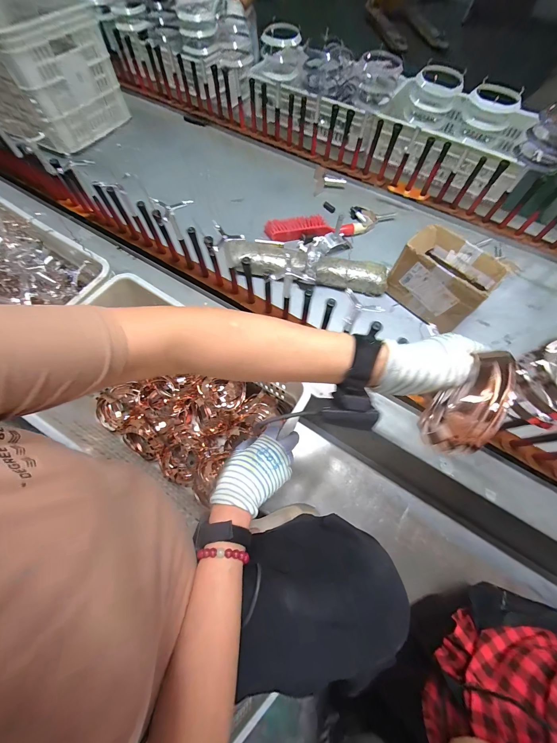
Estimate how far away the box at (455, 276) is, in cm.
65.4
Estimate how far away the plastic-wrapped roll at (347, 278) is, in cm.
71.0
